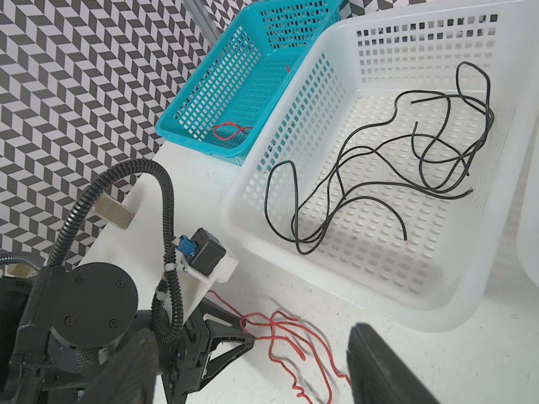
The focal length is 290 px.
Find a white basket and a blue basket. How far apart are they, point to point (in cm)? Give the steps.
White basket: pixel (420, 278), depth ≈ 31.7 cm
Blue basket: pixel (234, 88), depth ≈ 68.8 cm
Offset across the image ≈ 36.0 cm
Depth offset = 68.8 − 31.7 = 37.1 cm
Distance = √(offset across the image² + depth offset²) = √(36.0² + 37.1²) = 51.7 cm
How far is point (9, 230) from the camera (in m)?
0.614
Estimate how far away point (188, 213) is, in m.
0.570
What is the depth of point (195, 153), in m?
0.670
